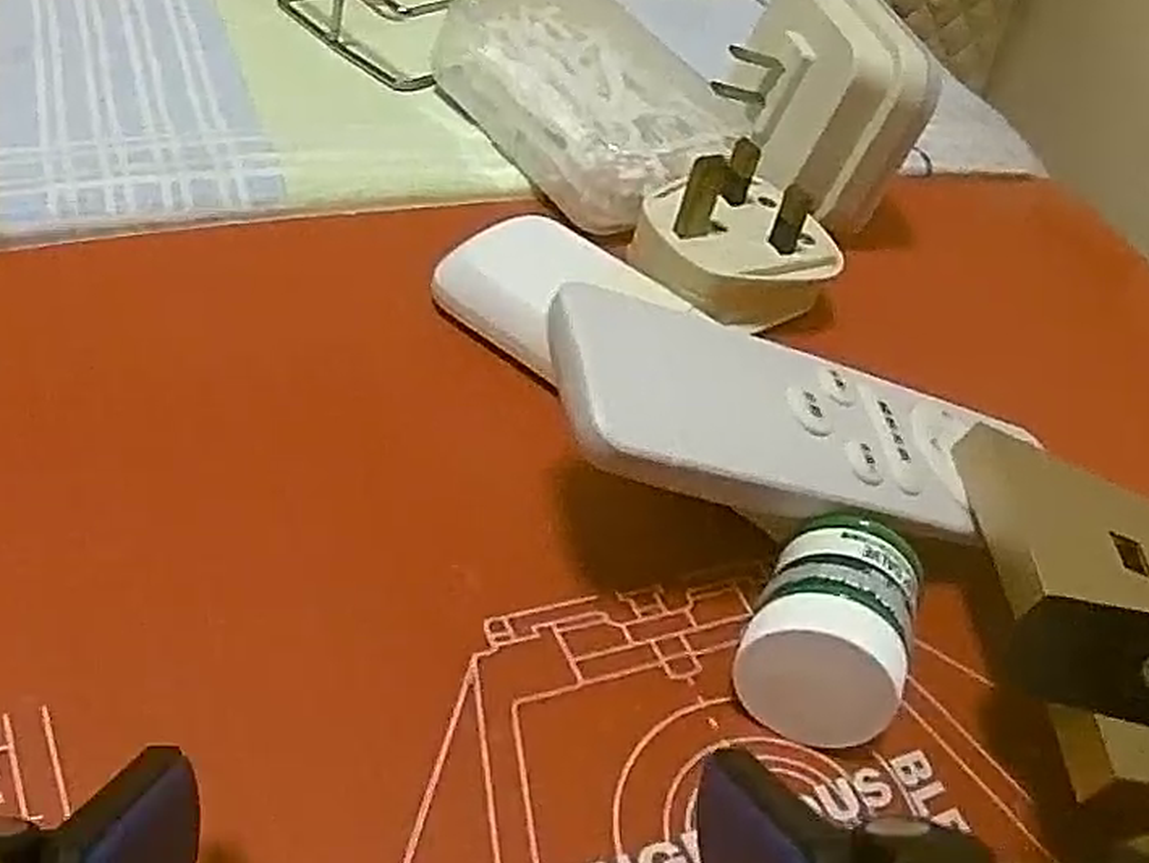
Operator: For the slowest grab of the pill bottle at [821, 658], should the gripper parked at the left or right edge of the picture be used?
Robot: left
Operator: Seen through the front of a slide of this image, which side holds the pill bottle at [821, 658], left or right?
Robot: right
